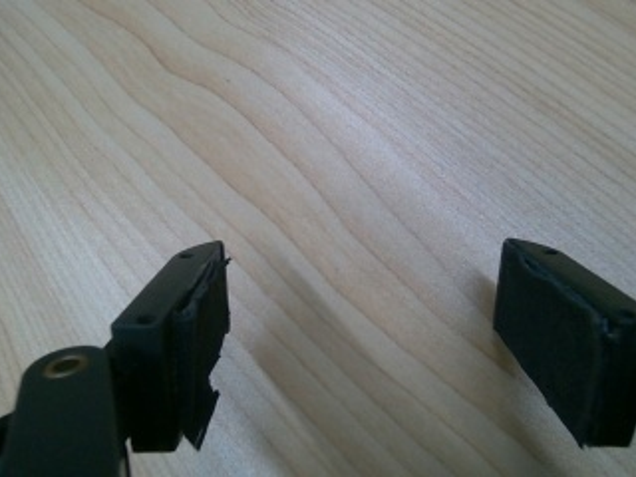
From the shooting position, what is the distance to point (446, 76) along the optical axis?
0.133 metres

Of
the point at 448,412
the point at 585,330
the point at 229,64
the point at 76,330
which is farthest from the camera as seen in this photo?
the point at 229,64

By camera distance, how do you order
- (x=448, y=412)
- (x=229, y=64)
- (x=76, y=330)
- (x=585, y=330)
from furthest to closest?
(x=229, y=64) > (x=76, y=330) > (x=448, y=412) > (x=585, y=330)

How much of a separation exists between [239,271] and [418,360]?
54mm

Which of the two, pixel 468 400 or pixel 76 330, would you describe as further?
pixel 76 330

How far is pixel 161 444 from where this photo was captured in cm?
6.5

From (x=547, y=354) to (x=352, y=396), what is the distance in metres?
0.048

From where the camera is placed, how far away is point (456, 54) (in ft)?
0.441

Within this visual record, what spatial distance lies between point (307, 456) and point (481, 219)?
0.075 meters

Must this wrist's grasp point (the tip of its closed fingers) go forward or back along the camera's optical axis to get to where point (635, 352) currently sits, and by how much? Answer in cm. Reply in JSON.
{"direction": "back", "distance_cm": 5.0}

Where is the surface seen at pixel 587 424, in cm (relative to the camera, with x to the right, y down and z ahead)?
(4.3, 2.9, 6.7)

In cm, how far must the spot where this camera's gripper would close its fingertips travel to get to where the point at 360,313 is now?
1.3

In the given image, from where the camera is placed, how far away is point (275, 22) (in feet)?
0.493

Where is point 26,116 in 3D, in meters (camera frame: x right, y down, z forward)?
(-0.103, -0.043, 0.153)

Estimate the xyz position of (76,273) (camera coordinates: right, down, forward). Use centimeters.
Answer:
(-7.2, 1.0, 12.9)

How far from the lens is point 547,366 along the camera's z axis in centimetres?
7.6

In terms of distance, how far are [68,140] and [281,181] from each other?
0.077 m

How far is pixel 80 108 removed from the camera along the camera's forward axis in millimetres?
150

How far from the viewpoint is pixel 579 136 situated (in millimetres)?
120

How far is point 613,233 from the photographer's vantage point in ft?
0.360

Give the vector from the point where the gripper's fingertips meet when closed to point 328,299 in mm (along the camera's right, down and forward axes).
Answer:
(-8, 10, 3)

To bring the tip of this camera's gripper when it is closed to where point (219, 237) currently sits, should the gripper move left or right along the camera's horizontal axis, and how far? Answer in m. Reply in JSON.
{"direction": "left", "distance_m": 0.039}

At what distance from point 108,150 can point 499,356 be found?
0.435ft

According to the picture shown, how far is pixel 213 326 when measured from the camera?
0.082 metres

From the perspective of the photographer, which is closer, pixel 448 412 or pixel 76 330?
pixel 448 412

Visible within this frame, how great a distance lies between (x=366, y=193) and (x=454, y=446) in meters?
0.068

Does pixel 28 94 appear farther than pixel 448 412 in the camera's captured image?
Yes
